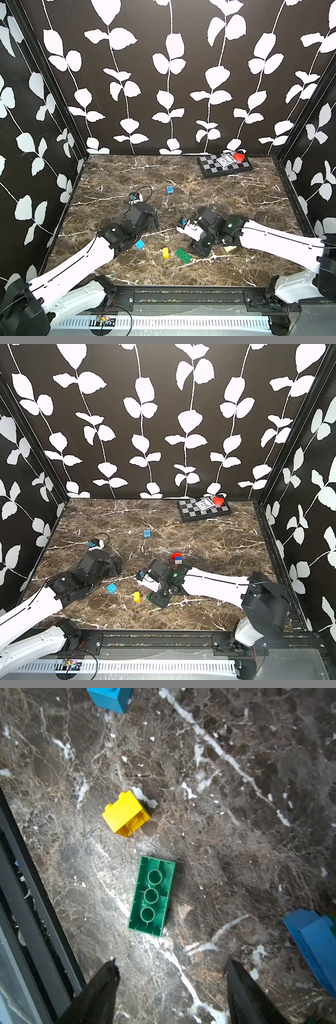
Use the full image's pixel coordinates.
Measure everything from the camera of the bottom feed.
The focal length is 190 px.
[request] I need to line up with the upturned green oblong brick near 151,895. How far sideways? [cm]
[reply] left 1.8 cm
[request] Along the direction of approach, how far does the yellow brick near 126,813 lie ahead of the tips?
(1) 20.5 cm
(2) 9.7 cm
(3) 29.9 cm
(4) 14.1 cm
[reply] (2) 9.7 cm
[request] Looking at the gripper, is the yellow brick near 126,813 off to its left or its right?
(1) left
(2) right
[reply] (1) left
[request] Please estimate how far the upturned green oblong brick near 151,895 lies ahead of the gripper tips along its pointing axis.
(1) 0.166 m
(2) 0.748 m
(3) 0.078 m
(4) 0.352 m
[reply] (3) 0.078 m
